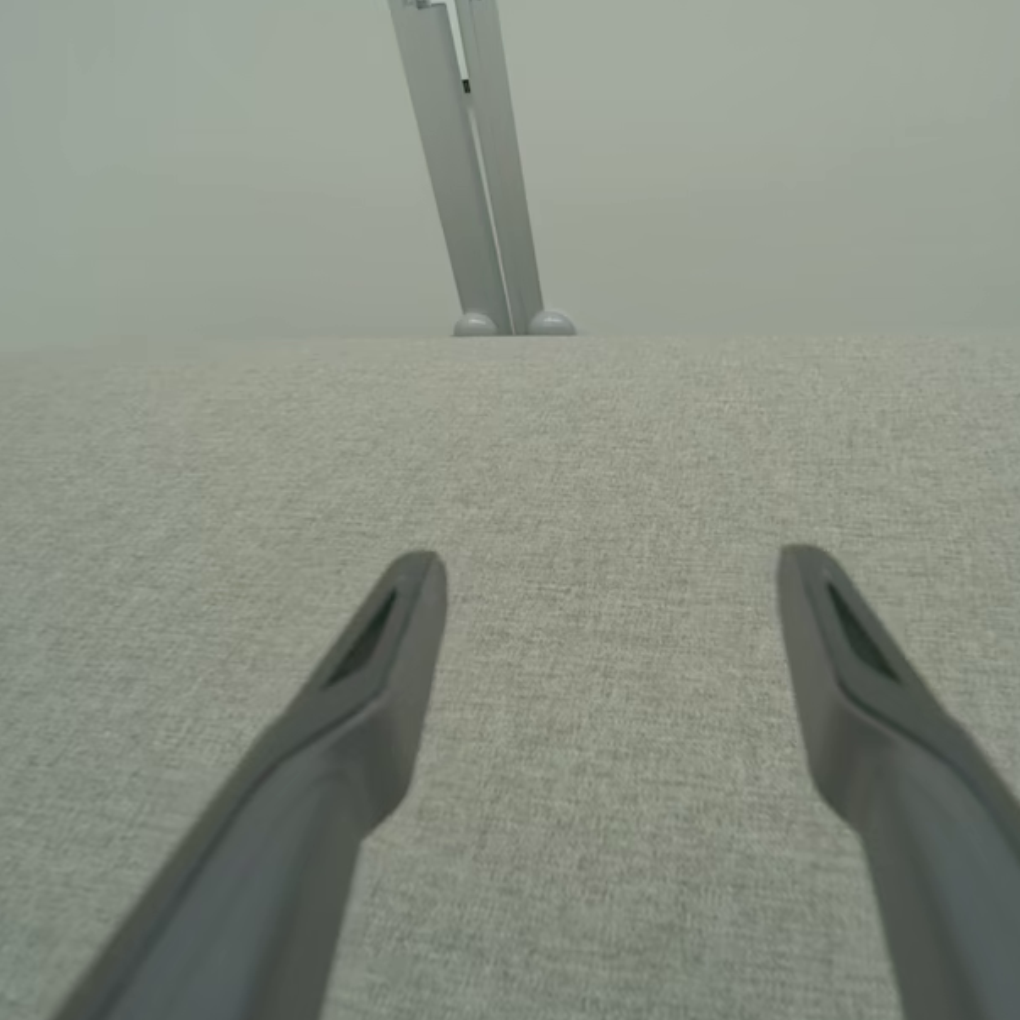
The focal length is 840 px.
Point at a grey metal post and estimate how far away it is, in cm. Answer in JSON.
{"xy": [449, 107], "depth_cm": 61.7}
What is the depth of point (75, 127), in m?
0.691
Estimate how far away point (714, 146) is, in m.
0.589
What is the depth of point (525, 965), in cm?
14.7
